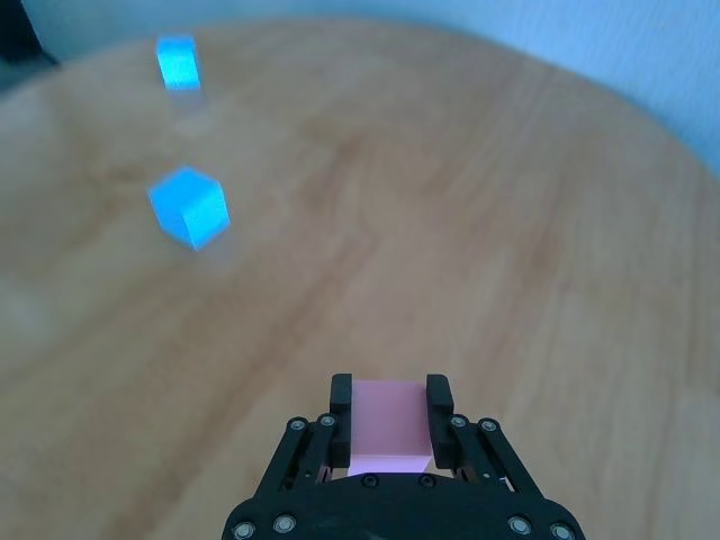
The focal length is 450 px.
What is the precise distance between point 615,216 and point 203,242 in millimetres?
281

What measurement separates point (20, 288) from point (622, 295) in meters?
0.347

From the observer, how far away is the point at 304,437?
138 mm

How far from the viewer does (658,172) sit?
34.8cm

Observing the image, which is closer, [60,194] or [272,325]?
[272,325]

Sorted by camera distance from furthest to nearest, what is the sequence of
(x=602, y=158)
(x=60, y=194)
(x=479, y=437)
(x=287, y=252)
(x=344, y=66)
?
(x=344, y=66) → (x=602, y=158) → (x=60, y=194) → (x=287, y=252) → (x=479, y=437)

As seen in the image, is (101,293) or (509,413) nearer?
(509,413)

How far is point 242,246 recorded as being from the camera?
0.902 ft

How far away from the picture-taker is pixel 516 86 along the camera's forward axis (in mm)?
434

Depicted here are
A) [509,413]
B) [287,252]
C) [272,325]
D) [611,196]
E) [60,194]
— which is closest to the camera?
[509,413]

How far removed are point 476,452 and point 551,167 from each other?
0.914 ft

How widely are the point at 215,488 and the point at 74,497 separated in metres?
0.056

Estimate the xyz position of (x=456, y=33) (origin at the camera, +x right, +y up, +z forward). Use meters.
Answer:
(0.112, 0.279, 0.513)

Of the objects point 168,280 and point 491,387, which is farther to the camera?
point 168,280

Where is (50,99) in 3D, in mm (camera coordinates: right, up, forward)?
(-264, 147, 374)

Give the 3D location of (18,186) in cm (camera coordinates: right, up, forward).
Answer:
(-23.4, 5.9, 30.1)

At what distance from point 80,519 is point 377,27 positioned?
52.6 cm

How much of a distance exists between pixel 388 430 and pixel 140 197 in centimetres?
23.7

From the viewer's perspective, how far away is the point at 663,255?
28.6 cm

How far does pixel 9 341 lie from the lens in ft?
0.735

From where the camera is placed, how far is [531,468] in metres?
0.195

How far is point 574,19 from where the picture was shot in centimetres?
43.9

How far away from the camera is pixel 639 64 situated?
420 millimetres
